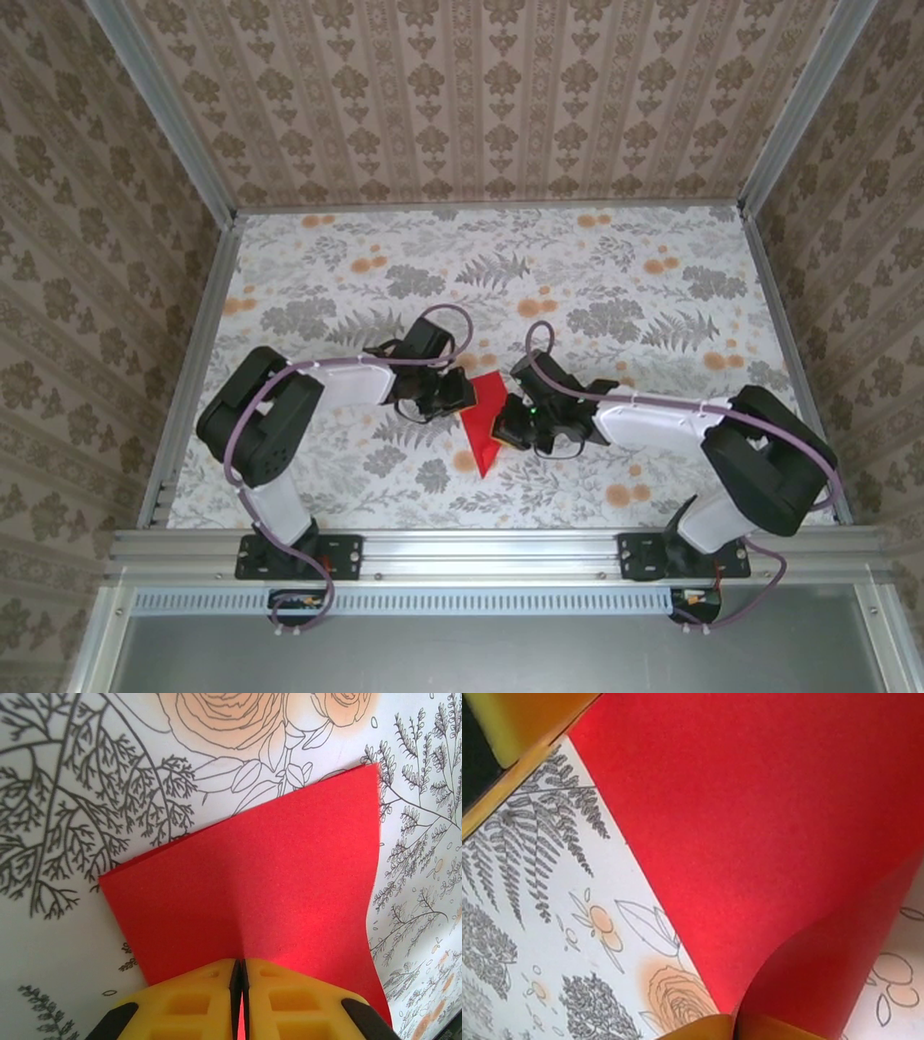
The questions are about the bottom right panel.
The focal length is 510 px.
vertical aim offset for the sheet at 763,730, gripper frame: Up by 50 millimeters.
